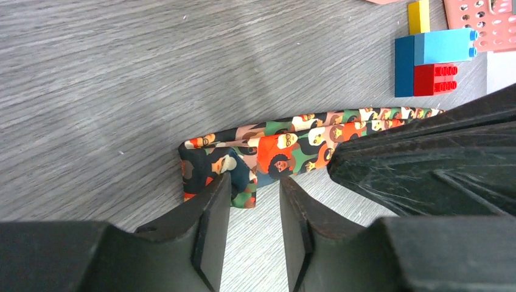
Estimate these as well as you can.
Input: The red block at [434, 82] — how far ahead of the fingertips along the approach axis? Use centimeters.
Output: 13.8 cm.
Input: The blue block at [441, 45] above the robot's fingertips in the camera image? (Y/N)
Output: Y.
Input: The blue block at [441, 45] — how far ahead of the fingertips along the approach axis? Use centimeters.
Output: 16.4 cm.
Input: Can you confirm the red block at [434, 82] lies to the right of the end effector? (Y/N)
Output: Y.
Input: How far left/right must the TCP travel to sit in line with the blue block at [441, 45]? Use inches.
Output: Right: 7.4 in.
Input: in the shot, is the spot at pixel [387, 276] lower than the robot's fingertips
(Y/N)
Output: Y.
